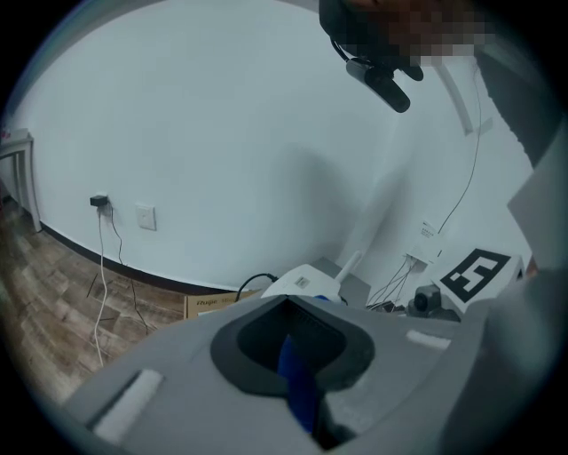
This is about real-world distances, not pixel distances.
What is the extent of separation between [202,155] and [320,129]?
373mm

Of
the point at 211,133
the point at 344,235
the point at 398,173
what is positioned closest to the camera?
the point at 211,133

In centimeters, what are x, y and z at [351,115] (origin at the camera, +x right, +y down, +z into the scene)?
(22.8, -38.6, 35.3)

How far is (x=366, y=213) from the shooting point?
20.63 inches

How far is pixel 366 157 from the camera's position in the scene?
1.414 feet

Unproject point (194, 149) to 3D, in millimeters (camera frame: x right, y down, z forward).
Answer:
(-270, -234, 321)

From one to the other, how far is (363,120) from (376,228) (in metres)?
0.432

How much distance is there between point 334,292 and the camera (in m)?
0.298

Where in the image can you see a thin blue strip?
(297,383)

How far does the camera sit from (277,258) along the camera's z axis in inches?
21.53

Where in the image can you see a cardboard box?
(209,304)

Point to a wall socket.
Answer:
(144, 217)

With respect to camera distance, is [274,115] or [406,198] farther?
[406,198]

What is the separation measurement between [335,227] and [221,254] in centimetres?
47.2

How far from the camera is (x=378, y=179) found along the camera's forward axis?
47.4cm

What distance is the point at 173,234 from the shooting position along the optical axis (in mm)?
406

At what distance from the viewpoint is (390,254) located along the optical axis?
1.887 ft

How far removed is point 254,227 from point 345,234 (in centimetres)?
39.8

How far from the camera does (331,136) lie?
14.86 inches

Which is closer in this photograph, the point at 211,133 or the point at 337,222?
the point at 211,133
